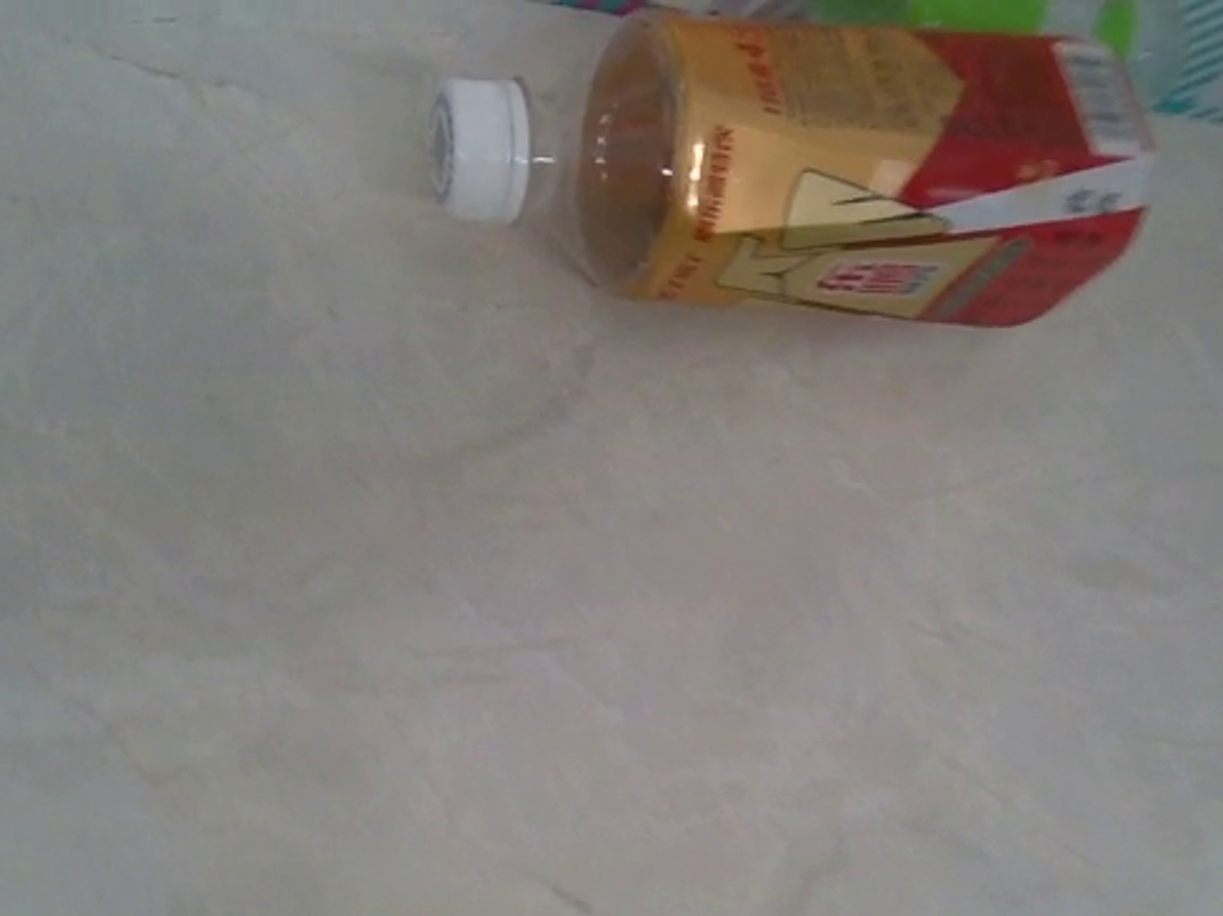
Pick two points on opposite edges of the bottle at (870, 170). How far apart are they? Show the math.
Actual size ≈ 18.1 cm
Opposite edges: (432, 139), (1143, 190)
Size in the image = √((1143 − 432)² + (190 − 139)²) = 713 px
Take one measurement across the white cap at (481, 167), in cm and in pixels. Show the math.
Actual size ≈ 2.9 cm
Opposite edges: (481, 81), (481, 221)
Size in the image = 221 − 81 = 140 px
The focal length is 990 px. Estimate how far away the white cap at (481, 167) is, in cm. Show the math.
Depth = focal length × actual size ÷ size in the image = 990 × 2.9 ÷ 140 = 20.5 cm
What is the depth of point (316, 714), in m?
0.210
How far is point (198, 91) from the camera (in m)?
0.246
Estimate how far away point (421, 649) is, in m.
0.221
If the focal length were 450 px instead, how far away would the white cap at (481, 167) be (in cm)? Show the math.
Depth = focal length × actual size ÷ size in the image = 450 × 2.9 ÷ 140 = 9.3 cm
